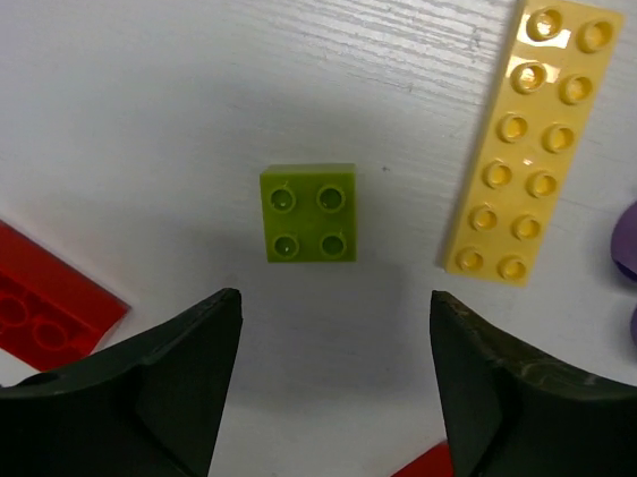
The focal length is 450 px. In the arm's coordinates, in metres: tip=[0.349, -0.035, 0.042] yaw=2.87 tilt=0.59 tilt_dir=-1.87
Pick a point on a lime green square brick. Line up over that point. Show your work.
Lime green square brick: at (309, 213)
Where the gripper would land: (335, 270)
Gap right in the image ≈ -0.008 m
Gap up in the image ≈ 0.027 m
Image right, in the arm's axes = (cos(yaw), sin(yaw)) = (cos(2.87), sin(2.87)) = (-0.963, 0.268)
Image up, in the arm's axes = (-sin(yaw), cos(yaw)) = (-0.268, -0.963)
Move = gap right × image right + gap up × image up = -0.008 × (-0.963, 0.268) + 0.027 × (-0.268, -0.963) = (0.000, -0.028) m
Goal = tip + move = (0.349, -0.035) + (0.000, -0.028) = (0.349, -0.063) m
Length of the move = √(0.000² + (-0.028)²) = 0.028 m
Lined up before the move (within 0.02 m)? 0.028 ≥ 0.02, so no
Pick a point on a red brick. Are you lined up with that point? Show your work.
Red brick: at (41, 303)
Where the gripper would land: (335, 270)
Gap right in the image ≈ -0.108 m
Gap up in the image ≈ -0.006 m
Image right, in the arm's axes = (cos(yaw), sin(yaw)) = (cos(2.87), sin(2.87)) = (-0.963, 0.268)
Image up, in the arm's axes = (-sin(yaw), cos(yaw)) = (-0.268, -0.963)
Move = gap right × image right + gap up × image up = -0.108 × (-0.963, 0.268) + (-0.006) × (-0.268, -0.963) = (0.106, -0.023) m
Goal = tip + move = (0.349, -0.035) + (0.106, -0.023) = (0.455, -0.058) m
Length of the move = √(0.106² + (-0.023)²) = 0.108 m
Lined up (within 0.02 m)? 0.108 ≥ 0.02, so no
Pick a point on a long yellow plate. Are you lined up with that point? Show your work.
Long yellow plate: at (533, 138)
Where the gripper would land: (335, 270)
Gap right in the image ≈ 0.069 m
Gap up in the image ≈ 0.051 m
Image right, in the arm's axes = (cos(yaw), sin(yaw)) = (cos(2.87), sin(2.87)) = (-0.963, 0.268)
Image up, in the arm's axes = (-sin(yaw), cos(yaw)) = (-0.268, -0.963)
Move = gap right × image right + gap up × image up = 0.069 × (-0.963, 0.268) + 0.051 × (-0.268, -0.963) = (-0.080, -0.031) m
Goal = tip + move = (0.349, -0.035) + (-0.080, -0.031) = (0.269, -0.066) m
Length of the move = √((-0.080)² + (-0.031)²) = 0.086 m
Lined up (within 0.02 m)? 0.086 ≥ 0.02, so no
